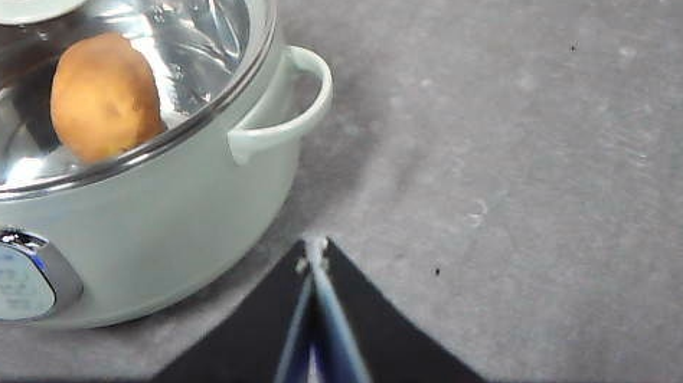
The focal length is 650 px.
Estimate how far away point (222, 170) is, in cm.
32.4
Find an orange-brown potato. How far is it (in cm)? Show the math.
Pixel: (105, 114)
Opposite edges: (51, 113), (153, 79)
Size in the image = √((153 − 51)² + (113 − 79)²) = 108 px
Actual size ≈ 6.0 cm
Depth = focal length × actual size / size in the image = 650 × 6.0 / 108 = 36.1 cm
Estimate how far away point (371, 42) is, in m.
0.541
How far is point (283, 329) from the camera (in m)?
0.091
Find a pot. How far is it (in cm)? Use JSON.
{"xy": [3, 226], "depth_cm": 28.7}
